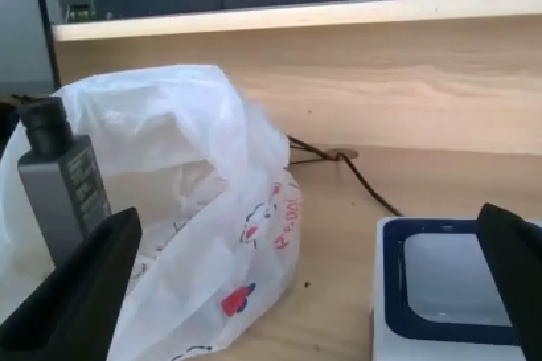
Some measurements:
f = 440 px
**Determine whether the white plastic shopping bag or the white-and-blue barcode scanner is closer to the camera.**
The white-and-blue barcode scanner is closer.

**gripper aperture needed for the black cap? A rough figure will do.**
Approximately 0.03 m.

